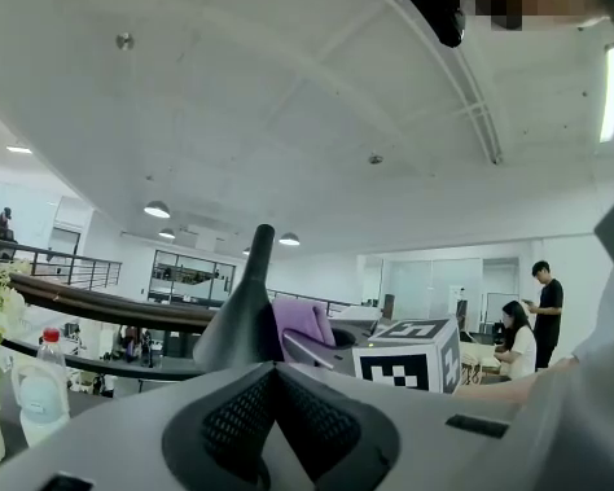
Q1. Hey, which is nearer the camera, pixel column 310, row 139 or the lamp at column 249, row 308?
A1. lamp at column 249, row 308

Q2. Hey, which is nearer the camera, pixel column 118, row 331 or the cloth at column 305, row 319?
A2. cloth at column 305, row 319

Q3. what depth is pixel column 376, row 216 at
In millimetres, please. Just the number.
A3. 4052

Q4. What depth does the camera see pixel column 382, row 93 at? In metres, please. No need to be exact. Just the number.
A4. 2.12

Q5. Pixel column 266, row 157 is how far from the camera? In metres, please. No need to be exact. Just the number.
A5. 3.50

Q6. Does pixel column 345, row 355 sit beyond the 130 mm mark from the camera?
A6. Yes

